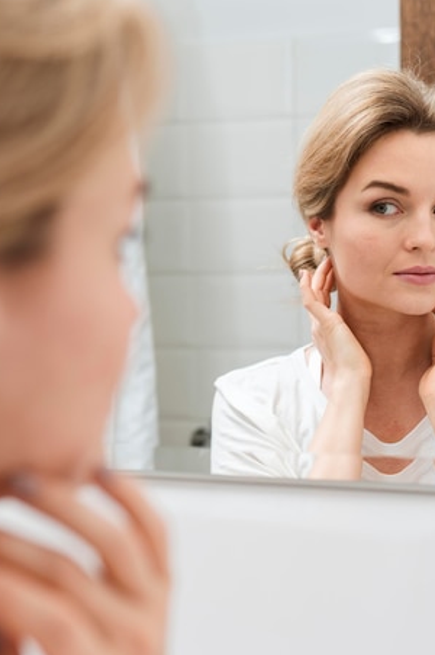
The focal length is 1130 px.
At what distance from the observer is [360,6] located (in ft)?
2.81

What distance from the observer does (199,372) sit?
93 cm

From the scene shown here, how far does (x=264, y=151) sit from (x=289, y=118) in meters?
0.03

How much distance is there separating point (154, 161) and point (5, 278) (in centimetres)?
56

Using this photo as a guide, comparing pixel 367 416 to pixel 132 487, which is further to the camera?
pixel 367 416

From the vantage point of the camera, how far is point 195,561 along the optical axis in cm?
93

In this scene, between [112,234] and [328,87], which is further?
[328,87]

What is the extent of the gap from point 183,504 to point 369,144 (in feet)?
1.10

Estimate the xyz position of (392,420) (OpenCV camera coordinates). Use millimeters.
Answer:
(135, 72, 865)

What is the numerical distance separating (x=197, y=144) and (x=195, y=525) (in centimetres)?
31

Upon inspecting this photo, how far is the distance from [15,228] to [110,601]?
5.7 inches

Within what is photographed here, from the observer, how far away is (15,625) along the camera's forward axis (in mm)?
399

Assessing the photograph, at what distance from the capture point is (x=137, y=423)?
96 cm

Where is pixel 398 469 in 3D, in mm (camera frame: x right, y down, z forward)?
(140, 110, 866)

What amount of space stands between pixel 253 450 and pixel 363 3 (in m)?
0.36

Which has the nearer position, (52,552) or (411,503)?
(52,552)

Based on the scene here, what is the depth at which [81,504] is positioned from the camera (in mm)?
422

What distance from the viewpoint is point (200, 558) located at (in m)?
0.93

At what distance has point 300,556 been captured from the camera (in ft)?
2.92

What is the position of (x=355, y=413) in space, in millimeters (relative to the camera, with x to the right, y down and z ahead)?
(107, 66, 868)

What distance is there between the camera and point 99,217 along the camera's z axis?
1.32 ft
